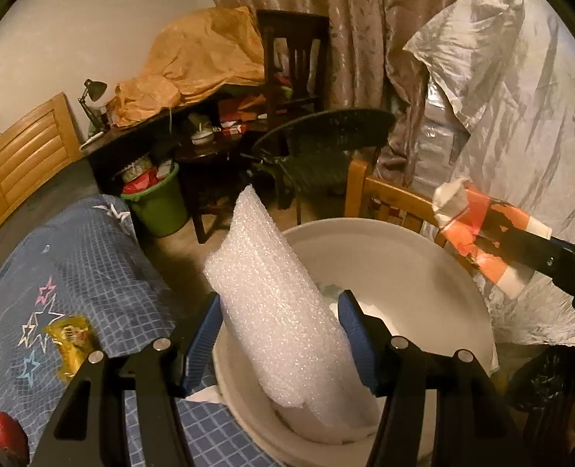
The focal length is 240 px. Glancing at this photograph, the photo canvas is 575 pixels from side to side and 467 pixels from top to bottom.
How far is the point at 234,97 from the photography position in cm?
106.6

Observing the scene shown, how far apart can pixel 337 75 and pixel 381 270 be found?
978 mm

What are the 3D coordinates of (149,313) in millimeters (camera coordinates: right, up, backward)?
(-161, -93, -234)

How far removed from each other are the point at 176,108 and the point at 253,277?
1175mm

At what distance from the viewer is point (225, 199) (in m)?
1.16

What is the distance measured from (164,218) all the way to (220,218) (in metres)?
0.30

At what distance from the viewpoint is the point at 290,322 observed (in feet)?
0.33

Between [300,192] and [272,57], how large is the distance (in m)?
0.57

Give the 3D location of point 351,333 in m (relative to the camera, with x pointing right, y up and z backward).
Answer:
(0.028, -0.043, -0.094)

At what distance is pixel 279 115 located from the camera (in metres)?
1.05

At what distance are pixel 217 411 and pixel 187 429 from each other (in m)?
0.03

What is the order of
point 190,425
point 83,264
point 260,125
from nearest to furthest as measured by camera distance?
point 190,425
point 83,264
point 260,125

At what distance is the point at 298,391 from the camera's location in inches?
3.45

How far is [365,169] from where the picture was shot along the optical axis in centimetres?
36.4

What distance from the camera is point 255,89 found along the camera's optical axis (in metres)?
0.99

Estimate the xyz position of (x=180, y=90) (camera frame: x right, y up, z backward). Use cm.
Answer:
(-54.8, 75.0, -98.8)

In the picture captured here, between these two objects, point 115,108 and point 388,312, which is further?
point 115,108

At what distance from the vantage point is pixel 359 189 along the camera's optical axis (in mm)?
386

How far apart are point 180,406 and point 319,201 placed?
1.20 m

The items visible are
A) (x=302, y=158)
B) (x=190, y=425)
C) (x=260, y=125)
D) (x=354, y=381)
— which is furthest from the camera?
(x=260, y=125)

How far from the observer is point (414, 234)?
0.23 meters

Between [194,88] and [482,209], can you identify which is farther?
[194,88]

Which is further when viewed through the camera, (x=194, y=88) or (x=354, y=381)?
(x=194, y=88)
